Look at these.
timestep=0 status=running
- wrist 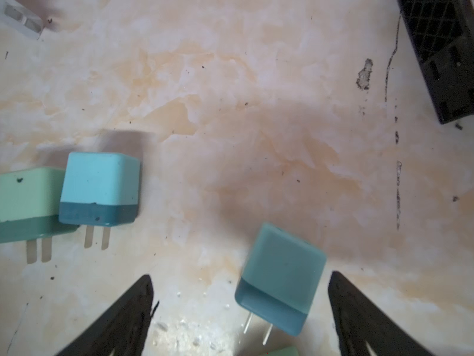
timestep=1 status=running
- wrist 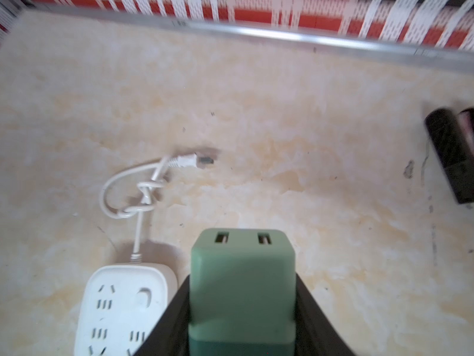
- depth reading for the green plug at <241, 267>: 7 cm
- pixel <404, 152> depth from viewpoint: 25 cm
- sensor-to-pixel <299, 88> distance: 29 cm
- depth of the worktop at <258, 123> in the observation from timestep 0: 15 cm
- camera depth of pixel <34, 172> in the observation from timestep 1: 31 cm
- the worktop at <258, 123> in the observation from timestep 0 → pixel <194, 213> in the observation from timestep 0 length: 8 cm
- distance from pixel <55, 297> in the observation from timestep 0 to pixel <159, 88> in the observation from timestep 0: 17 cm
